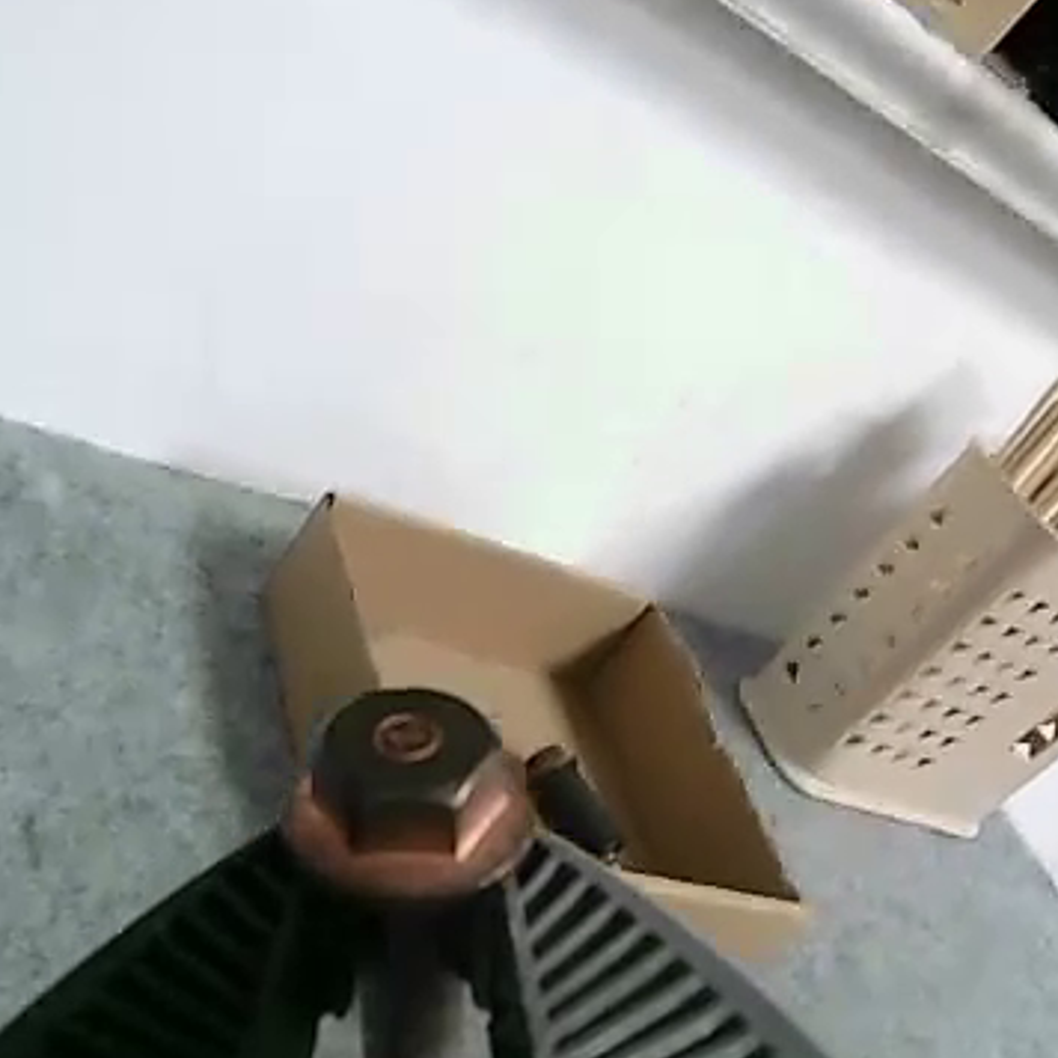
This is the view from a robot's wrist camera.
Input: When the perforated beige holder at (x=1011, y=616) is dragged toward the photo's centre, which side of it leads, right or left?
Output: left
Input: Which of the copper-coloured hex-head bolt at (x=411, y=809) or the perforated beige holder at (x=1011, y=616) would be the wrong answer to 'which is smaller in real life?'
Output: the perforated beige holder
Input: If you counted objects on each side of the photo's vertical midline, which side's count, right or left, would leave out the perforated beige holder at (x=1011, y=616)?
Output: left
